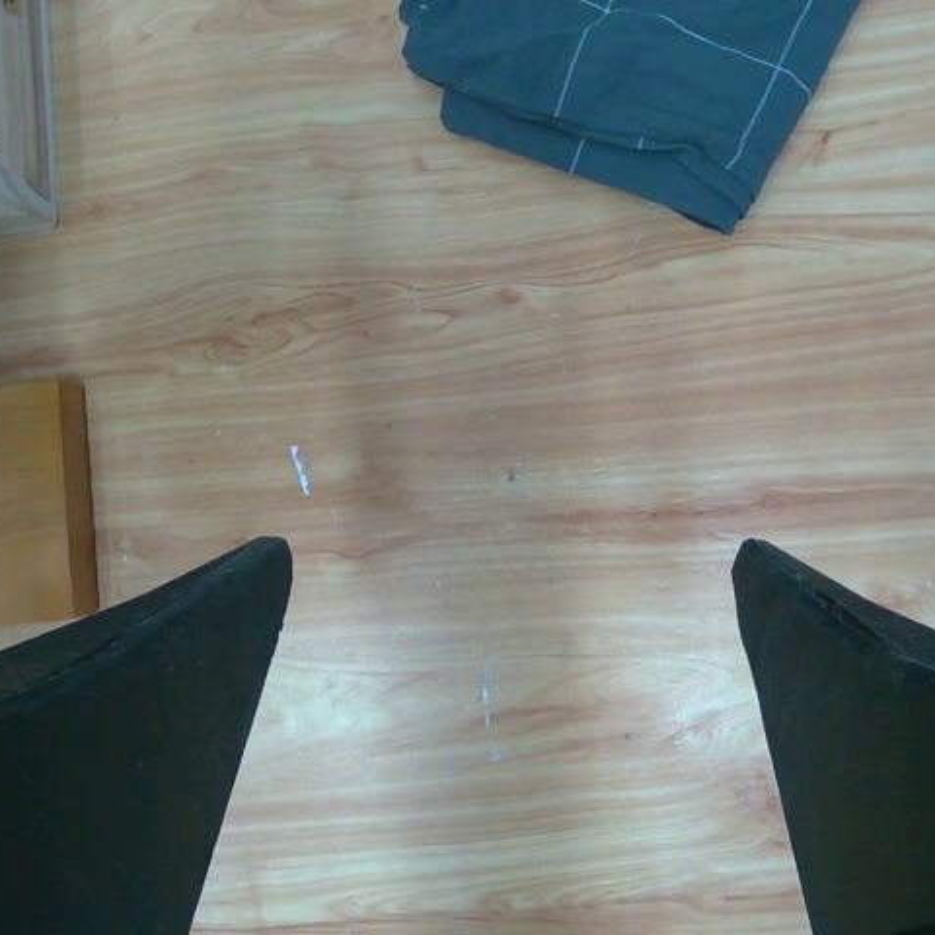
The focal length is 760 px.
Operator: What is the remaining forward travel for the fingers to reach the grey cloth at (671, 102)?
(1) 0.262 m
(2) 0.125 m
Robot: (1) 0.262 m
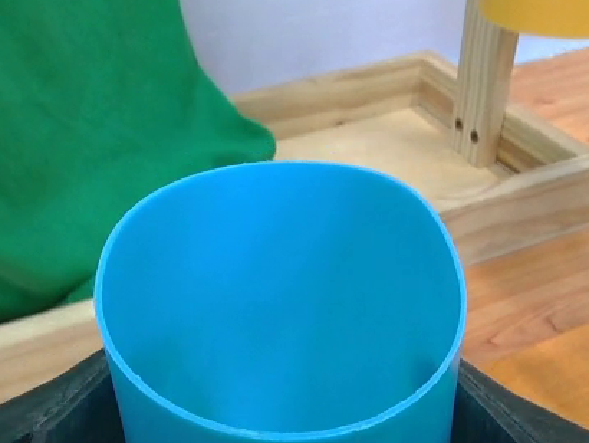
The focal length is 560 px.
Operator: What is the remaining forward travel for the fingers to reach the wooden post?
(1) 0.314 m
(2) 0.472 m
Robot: (1) 0.314 m
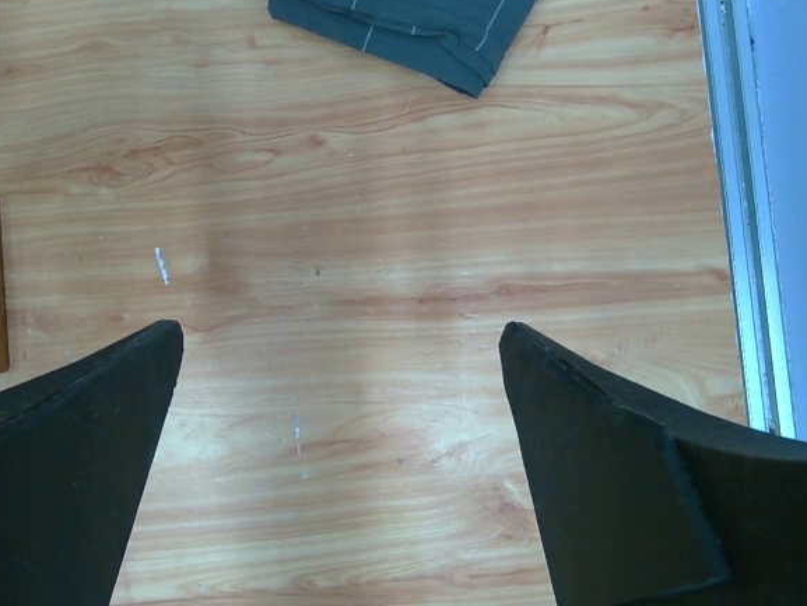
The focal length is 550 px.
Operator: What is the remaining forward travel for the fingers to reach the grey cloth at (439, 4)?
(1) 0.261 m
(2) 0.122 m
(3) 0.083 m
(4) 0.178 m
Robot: (1) 0.261 m
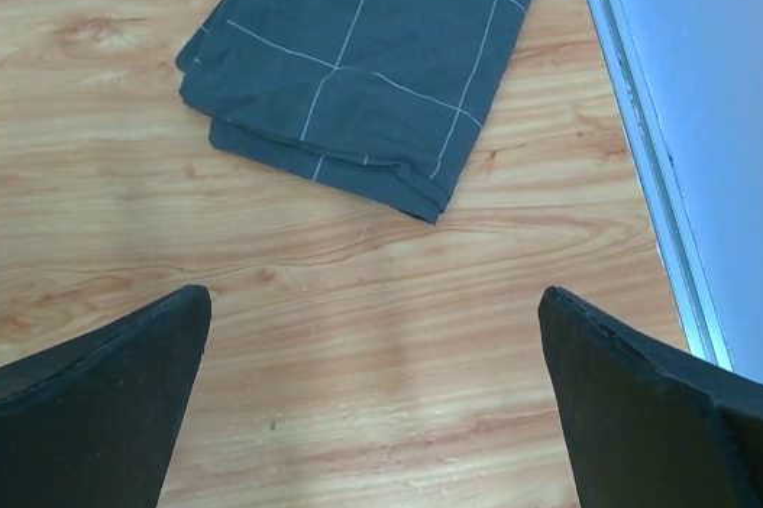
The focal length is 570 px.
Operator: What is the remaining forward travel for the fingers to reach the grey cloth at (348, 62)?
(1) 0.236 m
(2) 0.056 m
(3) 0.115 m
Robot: (1) 0.236 m
